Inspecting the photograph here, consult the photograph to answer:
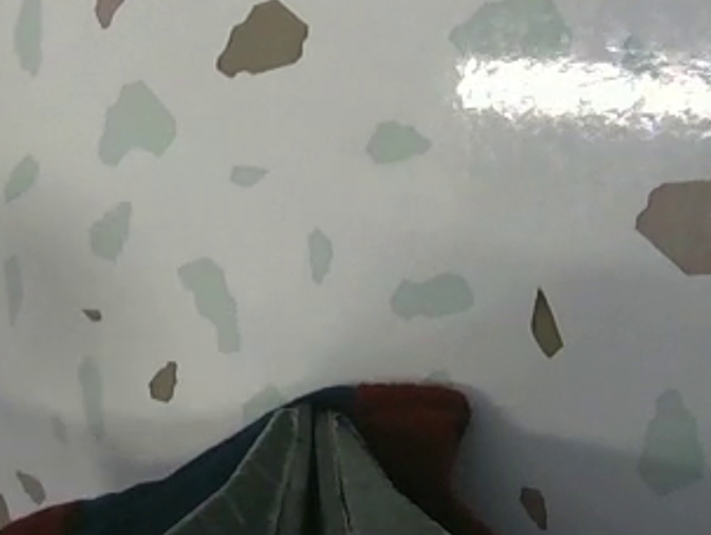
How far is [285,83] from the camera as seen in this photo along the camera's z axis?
0.491ft

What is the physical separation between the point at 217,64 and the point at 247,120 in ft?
0.038

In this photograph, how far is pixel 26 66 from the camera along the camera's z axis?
189 mm

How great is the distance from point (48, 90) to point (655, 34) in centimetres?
12.2

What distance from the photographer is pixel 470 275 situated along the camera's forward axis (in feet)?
0.438

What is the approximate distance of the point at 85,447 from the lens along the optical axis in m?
0.194

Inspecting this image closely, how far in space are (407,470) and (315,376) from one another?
1.01 inches

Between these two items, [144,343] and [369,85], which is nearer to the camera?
[369,85]

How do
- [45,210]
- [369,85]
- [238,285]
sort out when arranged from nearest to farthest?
[369,85] < [238,285] < [45,210]

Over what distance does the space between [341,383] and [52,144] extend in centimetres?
8.3

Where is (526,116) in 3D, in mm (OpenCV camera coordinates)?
(23, -20, 126)

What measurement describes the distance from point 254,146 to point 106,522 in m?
0.070

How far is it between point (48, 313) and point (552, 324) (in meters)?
0.116

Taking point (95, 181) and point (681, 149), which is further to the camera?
point (95, 181)

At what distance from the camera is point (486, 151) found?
5.10 inches

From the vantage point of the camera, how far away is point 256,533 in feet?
0.296

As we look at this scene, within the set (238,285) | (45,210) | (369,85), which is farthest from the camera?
(45,210)

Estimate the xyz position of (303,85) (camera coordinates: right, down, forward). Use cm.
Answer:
(-0.8, -2.8, 14.7)

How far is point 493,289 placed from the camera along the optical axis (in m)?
0.132

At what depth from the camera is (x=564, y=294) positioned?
4.93 inches

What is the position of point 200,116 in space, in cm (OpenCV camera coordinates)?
(-2.7, -2.6, 16.1)

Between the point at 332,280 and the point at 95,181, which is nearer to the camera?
the point at 332,280

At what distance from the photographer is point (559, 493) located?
0.424 feet
